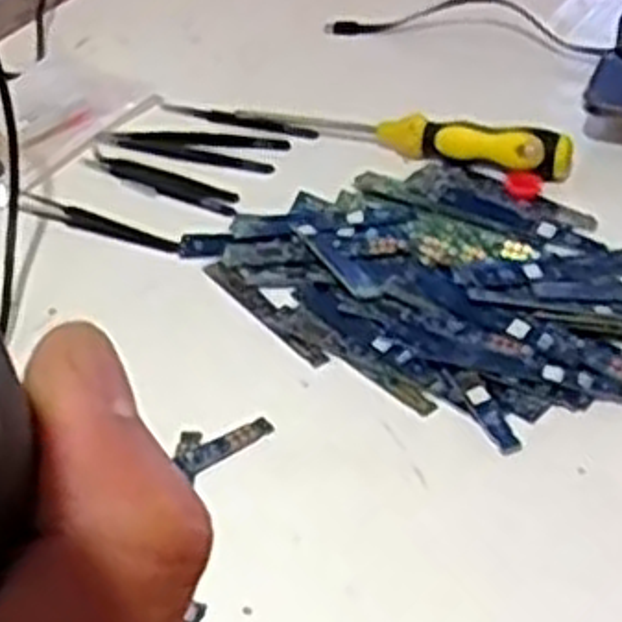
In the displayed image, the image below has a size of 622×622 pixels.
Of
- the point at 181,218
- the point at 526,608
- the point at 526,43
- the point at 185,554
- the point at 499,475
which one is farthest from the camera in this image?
the point at 526,43

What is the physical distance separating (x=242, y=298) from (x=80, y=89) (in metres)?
0.221

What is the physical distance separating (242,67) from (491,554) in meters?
0.435

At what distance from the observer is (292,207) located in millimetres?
648

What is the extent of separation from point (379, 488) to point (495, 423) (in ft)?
0.208

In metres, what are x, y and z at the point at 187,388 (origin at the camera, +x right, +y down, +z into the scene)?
(-0.059, 0.037, 0.563)

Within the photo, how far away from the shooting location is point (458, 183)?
66.4 centimetres

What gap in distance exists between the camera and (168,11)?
86.8 centimetres

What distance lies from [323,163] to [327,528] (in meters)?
0.275

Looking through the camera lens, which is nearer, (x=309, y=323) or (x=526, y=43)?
(x=309, y=323)

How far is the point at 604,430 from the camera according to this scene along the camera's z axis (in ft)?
1.720

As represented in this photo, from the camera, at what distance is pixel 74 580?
0.460 feet

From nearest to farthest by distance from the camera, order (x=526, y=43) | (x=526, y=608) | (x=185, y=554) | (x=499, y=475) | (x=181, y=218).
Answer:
(x=185, y=554) < (x=526, y=608) < (x=499, y=475) < (x=181, y=218) < (x=526, y=43)

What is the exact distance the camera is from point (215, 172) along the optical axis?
69.9 centimetres

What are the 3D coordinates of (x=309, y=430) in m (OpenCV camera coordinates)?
(-0.001, 0.055, 0.535)

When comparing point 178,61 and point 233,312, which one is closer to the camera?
point 233,312

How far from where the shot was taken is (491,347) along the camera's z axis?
0.555 metres

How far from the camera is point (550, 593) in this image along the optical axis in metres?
0.465

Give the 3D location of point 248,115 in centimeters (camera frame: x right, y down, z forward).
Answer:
(-3.9, -12.3, 72.8)

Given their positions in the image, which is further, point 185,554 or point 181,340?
point 181,340

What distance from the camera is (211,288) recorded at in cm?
61.7

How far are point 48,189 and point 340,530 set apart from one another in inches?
12.20
